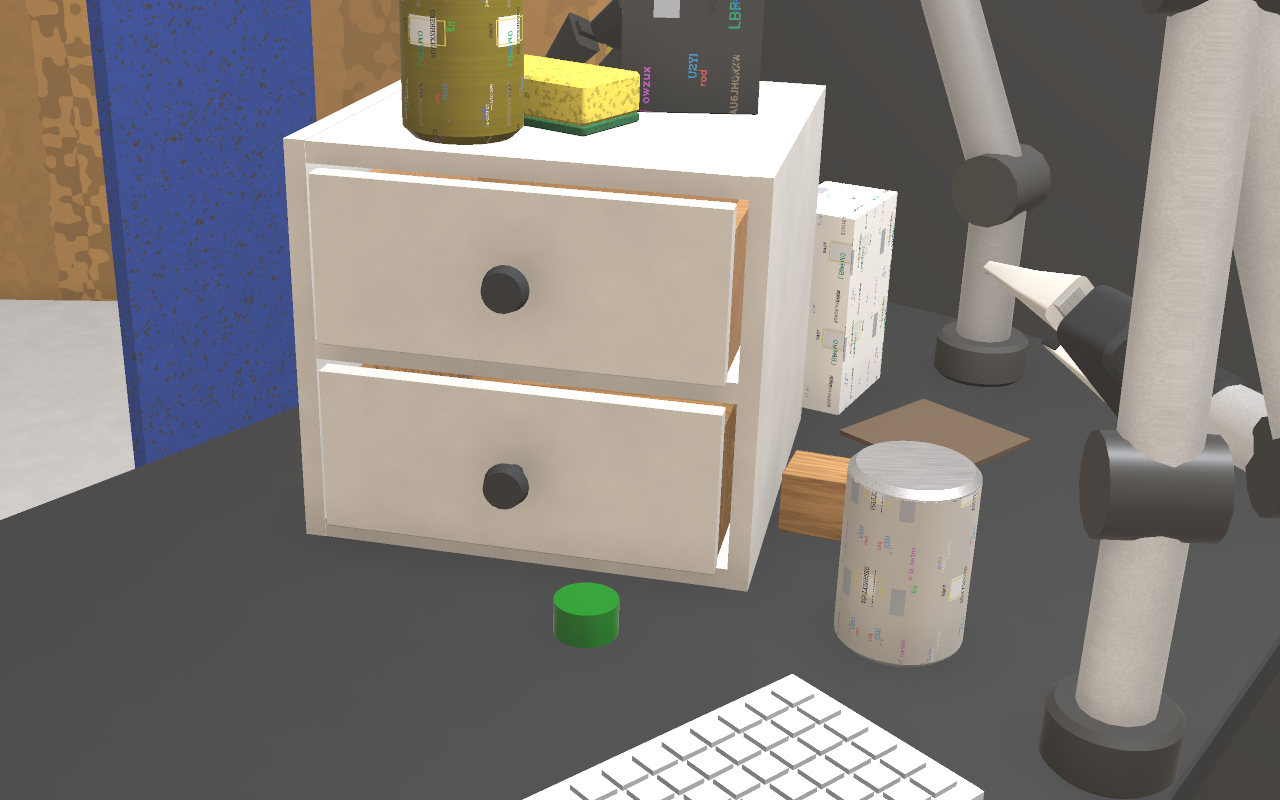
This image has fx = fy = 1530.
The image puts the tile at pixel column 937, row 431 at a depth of 1.164 m.
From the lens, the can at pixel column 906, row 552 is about 0.829 m away.
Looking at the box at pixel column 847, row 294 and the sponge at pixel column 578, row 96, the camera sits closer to the sponge.
